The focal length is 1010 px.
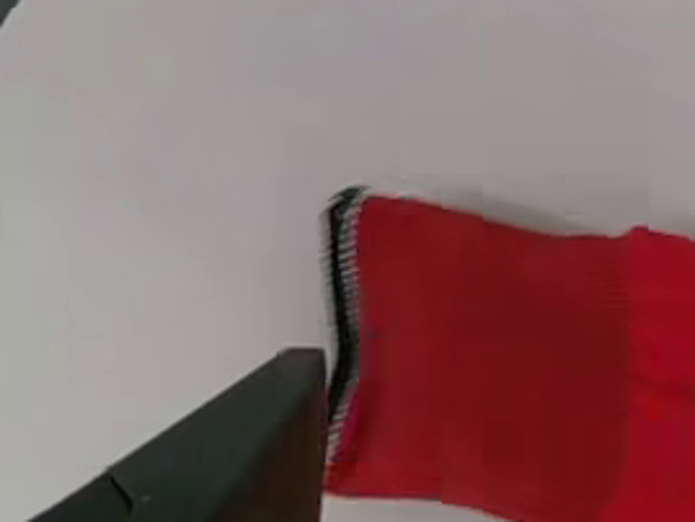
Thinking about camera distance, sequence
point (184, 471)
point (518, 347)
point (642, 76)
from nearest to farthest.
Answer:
point (184, 471) < point (518, 347) < point (642, 76)

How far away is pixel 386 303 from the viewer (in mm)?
241

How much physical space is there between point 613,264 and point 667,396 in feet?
0.113

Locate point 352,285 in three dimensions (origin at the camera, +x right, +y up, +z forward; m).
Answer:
(0.001, -0.006, 0.243)

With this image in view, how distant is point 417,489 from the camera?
9.26 inches

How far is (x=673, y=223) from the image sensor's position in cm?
26.5

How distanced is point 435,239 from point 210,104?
113 millimetres

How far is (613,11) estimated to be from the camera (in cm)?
29.4

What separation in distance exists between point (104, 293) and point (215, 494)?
24.9cm

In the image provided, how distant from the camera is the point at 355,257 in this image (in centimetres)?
24.3

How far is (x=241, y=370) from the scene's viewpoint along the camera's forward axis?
289mm

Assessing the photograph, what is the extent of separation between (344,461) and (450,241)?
0.058 meters

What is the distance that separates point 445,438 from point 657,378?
0.165 ft

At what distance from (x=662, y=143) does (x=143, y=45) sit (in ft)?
0.578

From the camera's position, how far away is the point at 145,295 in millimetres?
308

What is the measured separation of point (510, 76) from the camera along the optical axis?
0.973 feet

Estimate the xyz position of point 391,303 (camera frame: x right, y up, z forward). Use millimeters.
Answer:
(11, -10, 241)

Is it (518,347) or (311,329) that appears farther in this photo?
(311,329)

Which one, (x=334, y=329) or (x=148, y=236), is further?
(x=148, y=236)

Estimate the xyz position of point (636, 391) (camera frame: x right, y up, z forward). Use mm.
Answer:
(66, -30, 228)

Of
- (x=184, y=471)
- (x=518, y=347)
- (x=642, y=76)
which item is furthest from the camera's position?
(x=642, y=76)

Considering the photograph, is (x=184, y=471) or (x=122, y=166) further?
(x=122, y=166)

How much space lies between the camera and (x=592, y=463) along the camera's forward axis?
0.225 meters
